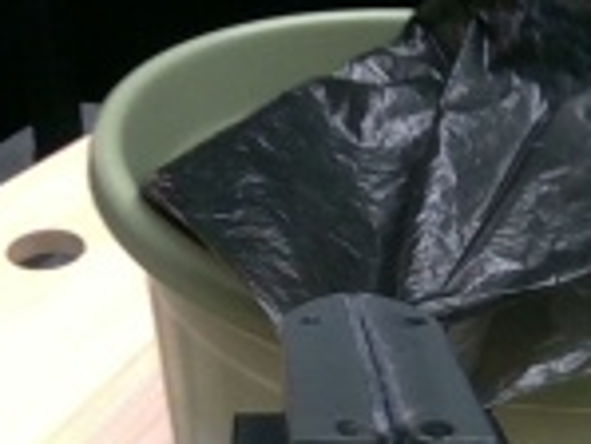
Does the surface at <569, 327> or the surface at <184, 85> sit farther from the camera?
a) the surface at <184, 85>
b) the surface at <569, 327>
a
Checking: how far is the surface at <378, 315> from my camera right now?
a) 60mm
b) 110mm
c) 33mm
b
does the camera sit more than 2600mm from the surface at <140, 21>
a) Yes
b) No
b
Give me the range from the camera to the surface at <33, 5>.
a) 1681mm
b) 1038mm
a
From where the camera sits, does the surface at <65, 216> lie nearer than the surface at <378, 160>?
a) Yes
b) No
b
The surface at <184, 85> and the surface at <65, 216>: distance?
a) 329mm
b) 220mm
a
